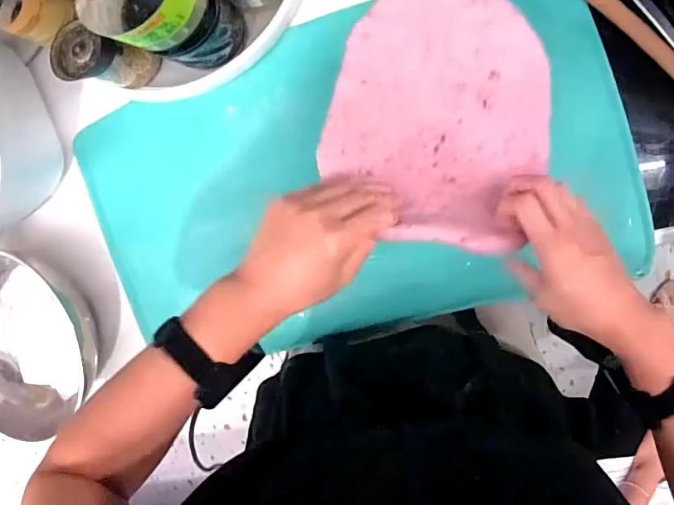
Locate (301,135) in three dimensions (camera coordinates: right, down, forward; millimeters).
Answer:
(-37, -124, 530)

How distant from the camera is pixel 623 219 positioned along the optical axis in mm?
502

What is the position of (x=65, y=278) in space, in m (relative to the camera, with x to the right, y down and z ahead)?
(-0.339, 0.021, 0.576)

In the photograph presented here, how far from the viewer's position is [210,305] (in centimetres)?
37.6

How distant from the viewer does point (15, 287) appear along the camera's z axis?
109.4 centimetres

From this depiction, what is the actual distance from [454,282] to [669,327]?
0.795 feet

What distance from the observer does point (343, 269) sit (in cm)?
38.2

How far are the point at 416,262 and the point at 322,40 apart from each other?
0.862 feet

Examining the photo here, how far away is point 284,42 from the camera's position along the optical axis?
20.84 inches

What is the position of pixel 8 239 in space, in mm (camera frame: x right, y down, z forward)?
(-430, -36, 572)

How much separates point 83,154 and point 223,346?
0.366 m

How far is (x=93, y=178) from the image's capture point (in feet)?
1.881

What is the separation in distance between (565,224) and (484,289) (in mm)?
181

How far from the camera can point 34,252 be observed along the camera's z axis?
22.65 inches

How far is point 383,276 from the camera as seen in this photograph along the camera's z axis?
0.539 m

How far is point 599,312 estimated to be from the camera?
1.109ft
